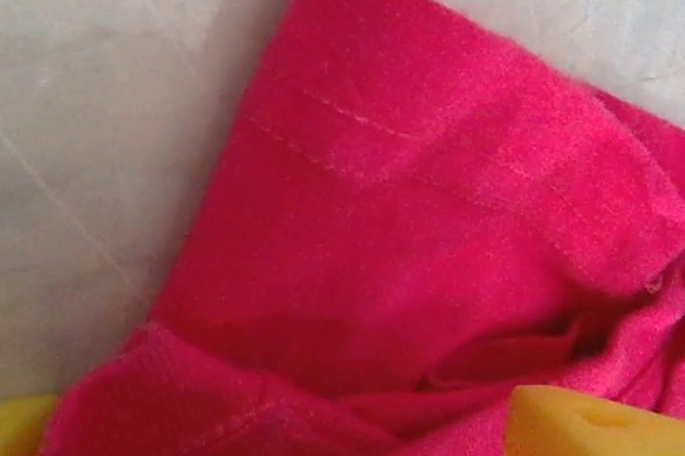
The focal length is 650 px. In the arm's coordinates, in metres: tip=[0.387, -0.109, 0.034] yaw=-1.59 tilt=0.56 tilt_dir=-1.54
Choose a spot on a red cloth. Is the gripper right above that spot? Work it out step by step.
Red cloth: at (439, 223)
Going straight down, the gripper lands at: (266, 398)
Gap right in the picture ≈ 0.037 m
Gap up in the picture ≈ 0.018 m
Picture right, in the arm's axes = (cos(yaw), sin(yaw)) = (cos(-1.59), sin(-1.59)) = (-0.019, -1.000)
Picture up, in the arm's axes = (-sin(yaw), cos(yaw)) = (1.000, -0.019)
Move = gap right × picture right + gap up × picture up = 0.037 × (-0.019, -1.000) + 0.018 × (1.000, -0.019) = (0.017, -0.037) m
Goal = tip + move = (0.387, -0.109) + (0.017, -0.037) = (0.404, -0.146) m
Distance to move = √(0.017² + (-0.037)²) = 0.041 m
Lined up (within 0.02 m)? 0.041 ≥ 0.02, so no
